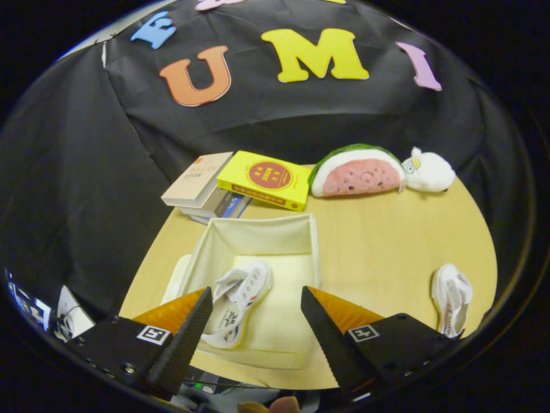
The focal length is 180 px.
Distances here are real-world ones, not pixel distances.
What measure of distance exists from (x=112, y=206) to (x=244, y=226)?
0.81 m

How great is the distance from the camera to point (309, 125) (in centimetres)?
67.6

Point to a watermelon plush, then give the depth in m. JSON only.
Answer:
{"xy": [357, 171], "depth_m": 0.464}

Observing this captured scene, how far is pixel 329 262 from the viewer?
38.9cm

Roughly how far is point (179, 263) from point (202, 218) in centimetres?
17.7

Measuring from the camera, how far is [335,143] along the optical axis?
71.6 cm

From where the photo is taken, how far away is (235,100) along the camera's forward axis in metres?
0.62

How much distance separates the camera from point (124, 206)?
70.9cm

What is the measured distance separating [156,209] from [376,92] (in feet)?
4.22

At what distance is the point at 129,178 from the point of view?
717 mm

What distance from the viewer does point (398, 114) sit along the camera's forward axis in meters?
0.55

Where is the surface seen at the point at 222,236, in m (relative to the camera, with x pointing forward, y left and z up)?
(0.360, 0.107, -0.070)

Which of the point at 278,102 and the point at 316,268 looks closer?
the point at 316,268

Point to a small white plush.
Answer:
(427, 170)

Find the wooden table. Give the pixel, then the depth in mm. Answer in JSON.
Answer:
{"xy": [387, 241], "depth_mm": 396}

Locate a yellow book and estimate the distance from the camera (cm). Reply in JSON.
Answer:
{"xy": [264, 179], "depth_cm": 53.8}

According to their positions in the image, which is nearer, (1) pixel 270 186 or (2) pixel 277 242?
(2) pixel 277 242

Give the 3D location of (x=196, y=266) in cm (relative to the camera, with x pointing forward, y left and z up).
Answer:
(28.1, 13.2, -11.8)

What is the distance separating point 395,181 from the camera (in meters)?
0.47

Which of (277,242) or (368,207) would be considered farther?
(368,207)

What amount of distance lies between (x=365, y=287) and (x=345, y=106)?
2.301 ft

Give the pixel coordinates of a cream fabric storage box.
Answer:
(311, 241)
